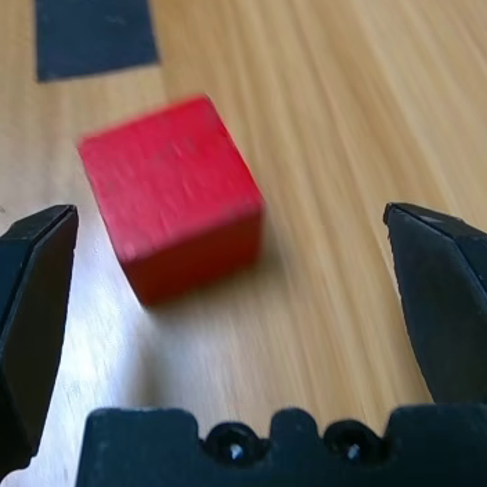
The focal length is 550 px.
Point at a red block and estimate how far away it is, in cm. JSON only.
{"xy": [177, 195], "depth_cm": 14.2}
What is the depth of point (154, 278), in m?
0.151
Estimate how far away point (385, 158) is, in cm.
18.8
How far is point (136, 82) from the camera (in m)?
0.213
